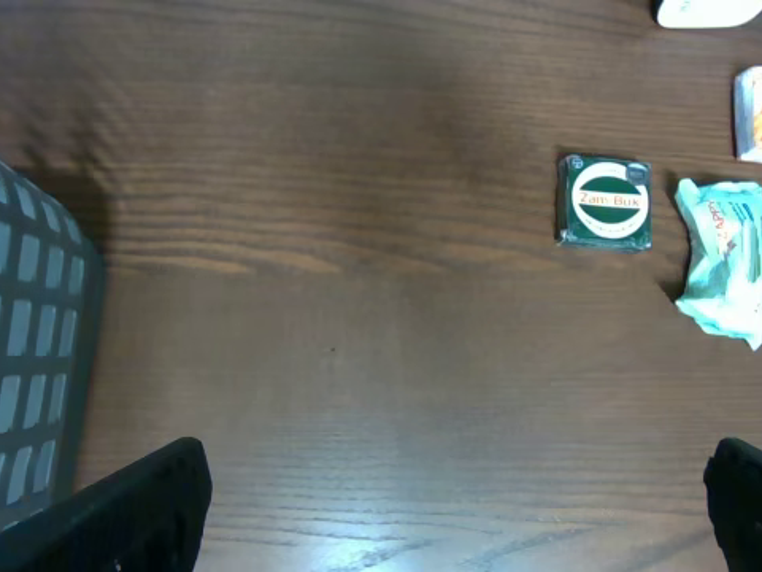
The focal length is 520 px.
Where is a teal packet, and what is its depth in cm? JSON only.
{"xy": [723, 208], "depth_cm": 36.9}
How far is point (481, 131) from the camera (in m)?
0.39
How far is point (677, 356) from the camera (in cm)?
37.8
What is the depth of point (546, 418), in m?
0.36
